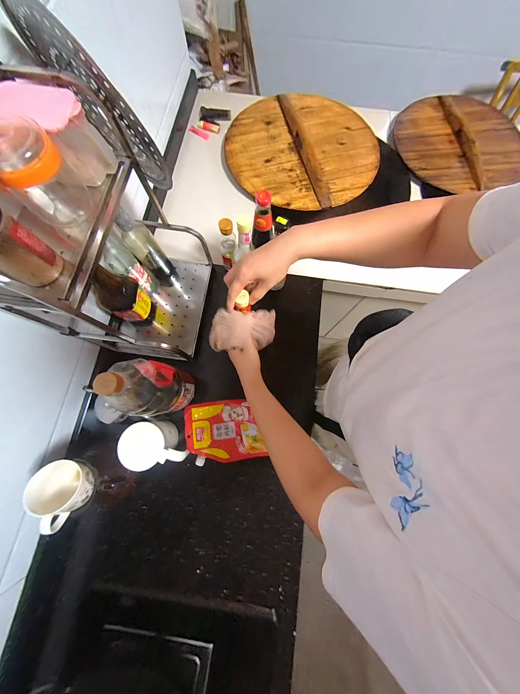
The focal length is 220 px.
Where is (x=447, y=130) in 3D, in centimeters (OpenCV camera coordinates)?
(68.7, -79.5, 80.3)

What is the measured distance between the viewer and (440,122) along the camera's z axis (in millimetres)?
824

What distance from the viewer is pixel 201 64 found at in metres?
1.047

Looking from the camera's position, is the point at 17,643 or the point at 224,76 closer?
the point at 17,643

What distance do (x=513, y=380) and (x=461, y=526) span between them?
118 mm

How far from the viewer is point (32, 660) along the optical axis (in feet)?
1.292

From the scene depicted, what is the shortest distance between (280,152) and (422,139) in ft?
1.720

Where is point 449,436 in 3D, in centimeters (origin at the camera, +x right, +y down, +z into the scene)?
(16.4, 7.8, 19.0)

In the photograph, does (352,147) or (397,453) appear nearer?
(397,453)

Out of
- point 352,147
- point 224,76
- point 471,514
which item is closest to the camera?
point 471,514

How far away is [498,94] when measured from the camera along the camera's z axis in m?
1.274

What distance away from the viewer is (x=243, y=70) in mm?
1278

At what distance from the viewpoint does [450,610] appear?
139 mm

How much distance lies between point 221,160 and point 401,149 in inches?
25.53

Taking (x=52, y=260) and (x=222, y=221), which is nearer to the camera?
(x=52, y=260)

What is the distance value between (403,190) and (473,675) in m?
1.100

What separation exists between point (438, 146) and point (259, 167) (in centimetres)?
65.7

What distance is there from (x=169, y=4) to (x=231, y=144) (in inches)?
19.16

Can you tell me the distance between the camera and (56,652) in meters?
0.411

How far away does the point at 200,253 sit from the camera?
0.688m

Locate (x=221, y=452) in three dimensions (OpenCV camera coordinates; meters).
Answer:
(-0.097, 0.261, 0.543)

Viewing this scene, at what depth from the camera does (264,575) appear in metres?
0.503

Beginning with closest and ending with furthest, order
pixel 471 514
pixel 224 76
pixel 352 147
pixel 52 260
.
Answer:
pixel 471 514, pixel 52 260, pixel 352 147, pixel 224 76
